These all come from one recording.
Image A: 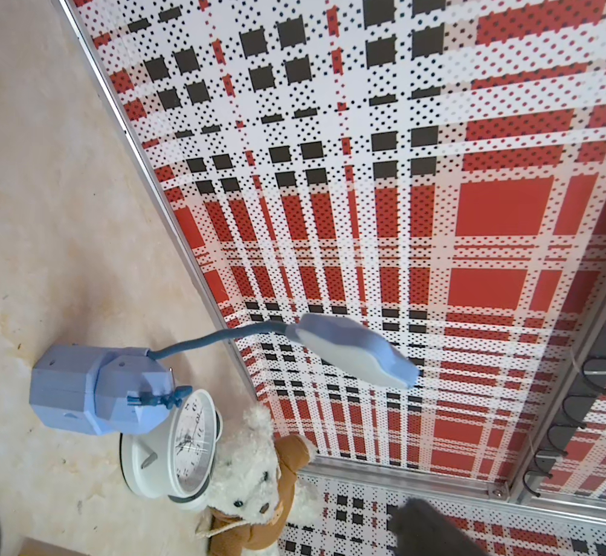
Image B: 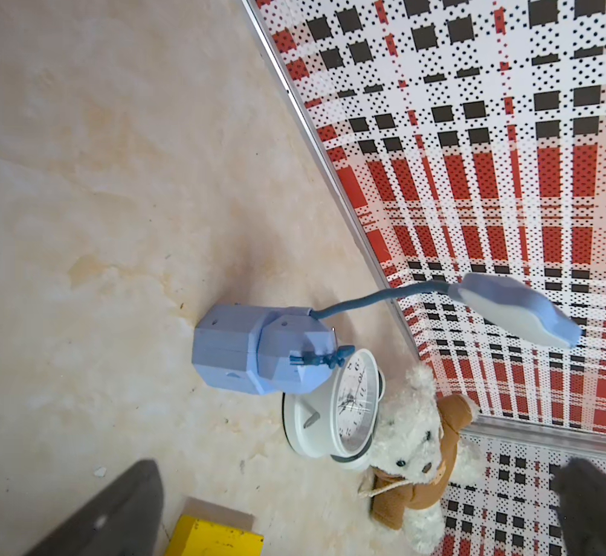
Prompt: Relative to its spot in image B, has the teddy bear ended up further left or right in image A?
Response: left

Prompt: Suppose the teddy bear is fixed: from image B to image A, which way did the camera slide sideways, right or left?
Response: right

